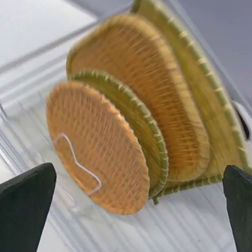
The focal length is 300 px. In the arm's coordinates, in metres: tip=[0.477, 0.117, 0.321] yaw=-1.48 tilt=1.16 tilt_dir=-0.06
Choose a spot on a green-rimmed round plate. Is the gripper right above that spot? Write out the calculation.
Green-rimmed round plate: at (154, 144)
Where the gripper would land: (77, 196)
Gap right in the picture ≈ 0.062 m
Gap up in the picture ≈ 0.050 m
Picture right, in the arm's axes = (cos(yaw), sin(yaw)) = (cos(-1.48), sin(-1.48)) = (0.091, -0.996)
Picture up, in the arm's axes = (-sin(yaw), cos(yaw)) = (0.996, 0.091)
Move = gap right × picture right + gap up × picture up = 0.062 × (0.091, -0.996) + 0.050 × (0.996, 0.091) = (0.055, -0.057) m
Target = tip + move = (0.477, 0.117) + (0.055, -0.057) = (0.532, 0.060) m
Distance to move = √(0.055² + (-0.057)²) = 0.079 m
Lined up (within 0.02 m)? 0.079 ≥ 0.02, so no
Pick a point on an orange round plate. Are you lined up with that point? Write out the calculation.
Orange round plate: at (94, 147)
Where the gripper would land: (77, 196)
Gap right in the picture ≈ 0.003 m
Gap up in the picture ≈ 0.049 m
Picture right, in the arm's axes = (cos(yaw), sin(yaw)) = (cos(-1.48), sin(-1.48)) = (0.091, -0.996)
Picture up, in the arm's axes = (-sin(yaw), cos(yaw)) = (0.996, 0.091)
Move = gap right × picture right + gap up × picture up = 0.003 × (0.091, -0.996) + 0.049 × (0.996, 0.091) = (0.049, 0.001) m
Target = tip + move = (0.477, 0.117) + (0.049, 0.001) = (0.526, 0.118) m
Distance to move = √(0.049² + 0.001²) = 0.049 m
Lined up (within 0.02 m)? 0.049 ≥ 0.02, so no
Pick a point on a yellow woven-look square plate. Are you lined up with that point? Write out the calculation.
Yellow woven-look square plate: at (210, 99)
Where the gripper would land: (77, 196)
Gap right in the picture ≈ 0.097 m
Gap up in the picture ≈ 0.084 m
Picture right, in the arm's axes = (cos(yaw), sin(yaw)) = (cos(-1.48), sin(-1.48)) = (0.091, -0.996)
Picture up, in the arm's axes = (-sin(yaw), cos(yaw)) = (0.996, 0.091)
Move = gap right × picture right + gap up × picture up = 0.097 × (0.091, -0.996) + 0.084 × (0.996, 0.091) = (0.092, -0.089) m
Target = tip + move = (0.477, 0.117) + (0.092, -0.089) = (0.569, 0.028) m
Distance to move = √(0.092² + (-0.089)²) = 0.128 m
Lined up (within 0.02 m)? 0.128 ≥ 0.02, so no
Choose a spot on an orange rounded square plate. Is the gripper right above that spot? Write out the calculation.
Orange rounded square plate: at (142, 61)
Where the gripper would land: (77, 196)
Gap right in the picture ≈ 0.039 m
Gap up in the picture ≈ 0.130 m
Picture right, in the arm's axes = (cos(yaw), sin(yaw)) = (cos(-1.48), sin(-1.48)) = (0.091, -0.996)
Picture up, in the arm's axes = (-sin(yaw), cos(yaw)) = (0.996, 0.091)
Move = gap right × picture right + gap up × picture up = 0.039 × (0.091, -0.996) + 0.130 × (0.996, 0.091) = (0.133, -0.027) m
Target = tip + move = (0.477, 0.117) + (0.133, -0.027) = (0.610, 0.090) m
Distance to move = √(0.133² + (-0.027)²) = 0.136 m
Lined up (within 0.02 m)? 0.136 ≥ 0.02, so no
